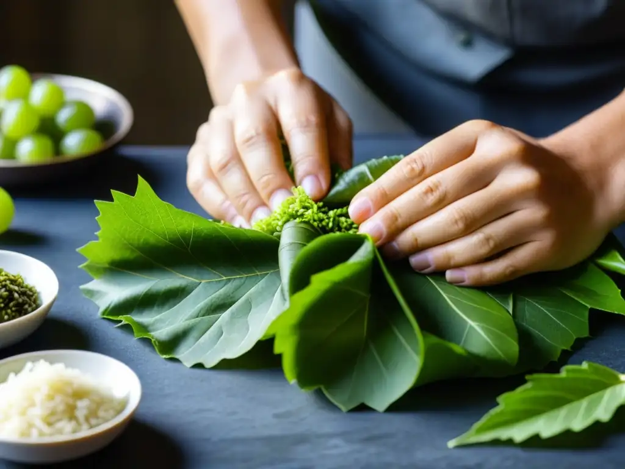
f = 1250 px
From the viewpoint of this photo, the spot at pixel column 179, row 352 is 491 mm away.
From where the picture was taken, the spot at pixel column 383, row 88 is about 747 mm away.
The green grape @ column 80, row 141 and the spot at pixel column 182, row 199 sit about 64 mm from each other.
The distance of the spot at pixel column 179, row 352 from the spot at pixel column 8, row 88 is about 248 mm.
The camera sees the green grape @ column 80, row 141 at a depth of 647 mm.
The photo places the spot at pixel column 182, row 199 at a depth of 631 mm.
